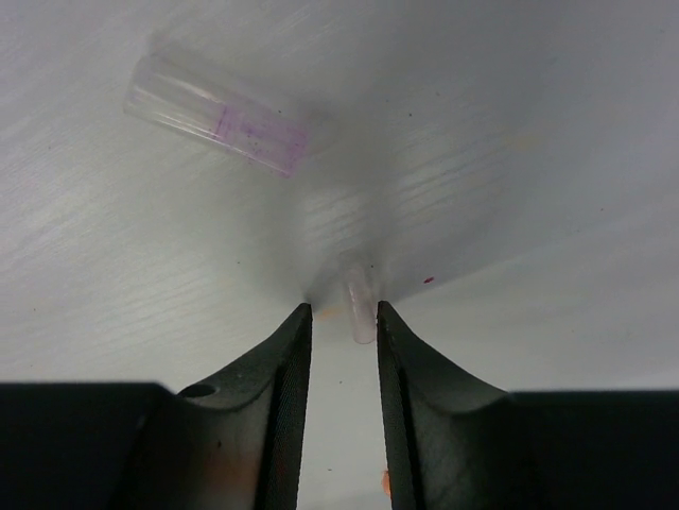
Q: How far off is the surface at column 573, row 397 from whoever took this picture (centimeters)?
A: Around 3.4 cm.
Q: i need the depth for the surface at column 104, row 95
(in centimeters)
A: Around 9.5 cm.
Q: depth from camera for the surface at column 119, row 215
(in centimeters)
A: Around 11.9 cm.
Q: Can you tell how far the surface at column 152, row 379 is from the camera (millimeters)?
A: Around 181 mm.
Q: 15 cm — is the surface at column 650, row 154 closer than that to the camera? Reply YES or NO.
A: YES.
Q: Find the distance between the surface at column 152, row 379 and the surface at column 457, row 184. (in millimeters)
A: Around 152 mm.
